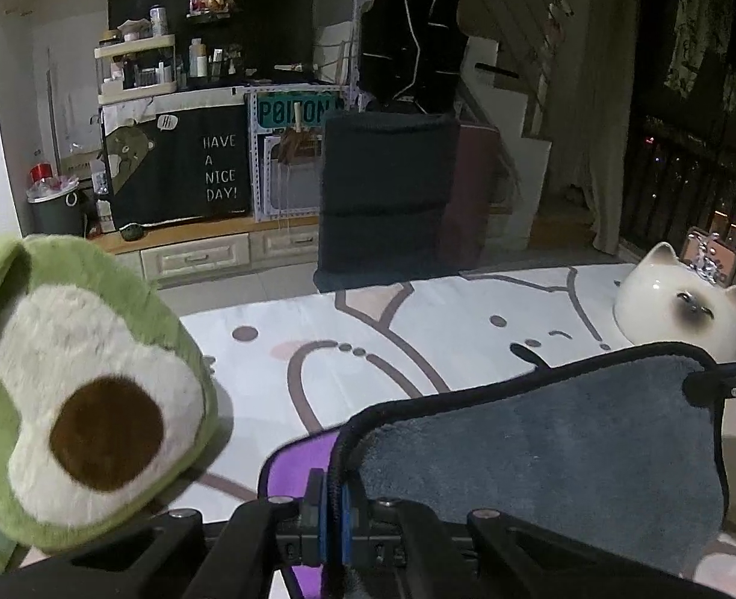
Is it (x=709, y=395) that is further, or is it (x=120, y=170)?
(x=120, y=170)

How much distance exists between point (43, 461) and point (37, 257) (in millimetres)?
117

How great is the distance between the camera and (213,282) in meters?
1.956

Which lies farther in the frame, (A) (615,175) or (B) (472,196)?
(A) (615,175)

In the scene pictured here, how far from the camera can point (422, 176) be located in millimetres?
1160

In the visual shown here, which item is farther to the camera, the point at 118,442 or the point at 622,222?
the point at 622,222

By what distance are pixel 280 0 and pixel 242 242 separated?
1.235 m

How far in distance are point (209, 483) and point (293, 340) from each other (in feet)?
0.551

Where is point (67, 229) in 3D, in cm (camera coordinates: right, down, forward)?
(-128.2, -36.0, 163.0)

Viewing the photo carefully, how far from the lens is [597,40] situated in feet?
7.685

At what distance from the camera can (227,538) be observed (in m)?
0.078

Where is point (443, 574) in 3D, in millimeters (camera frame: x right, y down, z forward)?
(14, 46, 65)

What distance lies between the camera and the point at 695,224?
87.43 inches

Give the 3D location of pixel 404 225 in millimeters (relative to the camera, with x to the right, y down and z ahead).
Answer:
(101, -202, 1219)

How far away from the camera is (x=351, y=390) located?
1.182ft

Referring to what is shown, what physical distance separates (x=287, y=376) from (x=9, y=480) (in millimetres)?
236

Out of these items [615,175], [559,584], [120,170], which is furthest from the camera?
[615,175]

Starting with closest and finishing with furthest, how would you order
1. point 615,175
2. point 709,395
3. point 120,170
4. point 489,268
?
point 709,395 → point 120,170 → point 489,268 → point 615,175

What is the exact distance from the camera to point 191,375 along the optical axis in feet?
0.855

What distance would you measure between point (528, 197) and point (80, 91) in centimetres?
240.6

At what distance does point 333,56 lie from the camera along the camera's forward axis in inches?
72.22

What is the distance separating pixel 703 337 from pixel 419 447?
1.366 feet

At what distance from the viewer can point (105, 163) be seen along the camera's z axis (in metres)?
1.612
